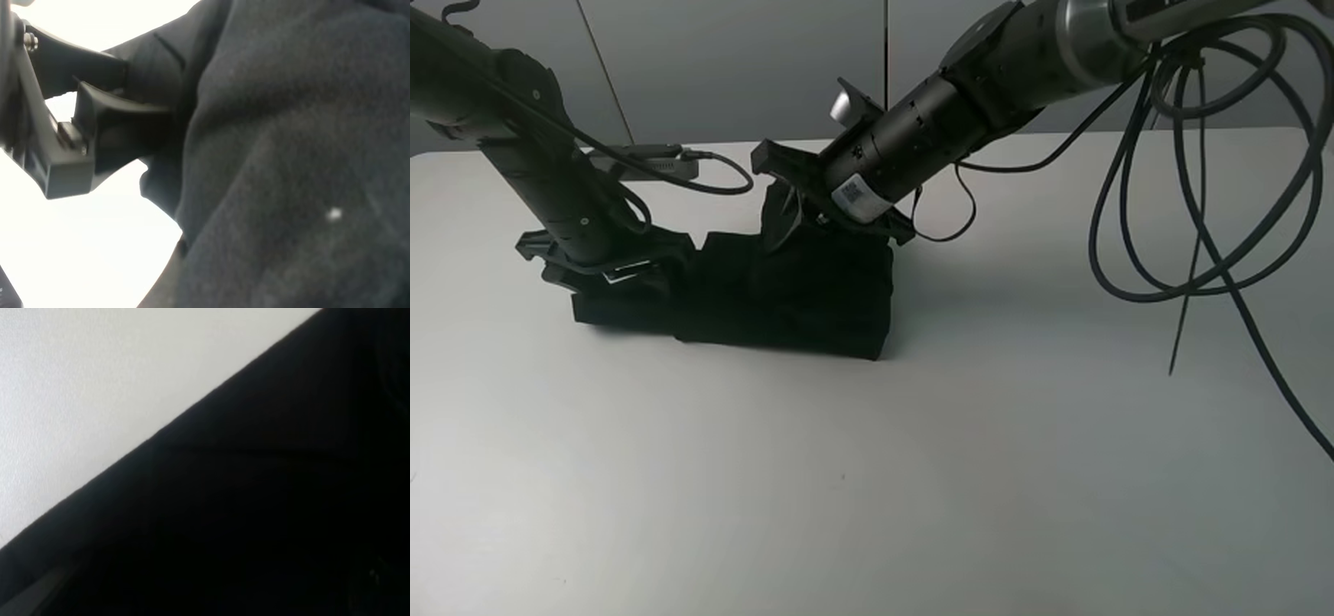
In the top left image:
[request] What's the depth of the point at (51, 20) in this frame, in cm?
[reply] roughly 36.6 cm
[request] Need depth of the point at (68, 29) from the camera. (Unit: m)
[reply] roughly 0.347 m
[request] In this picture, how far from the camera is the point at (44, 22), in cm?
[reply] roughly 37.5 cm
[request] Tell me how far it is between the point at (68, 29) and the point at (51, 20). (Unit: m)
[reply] roughly 0.033 m
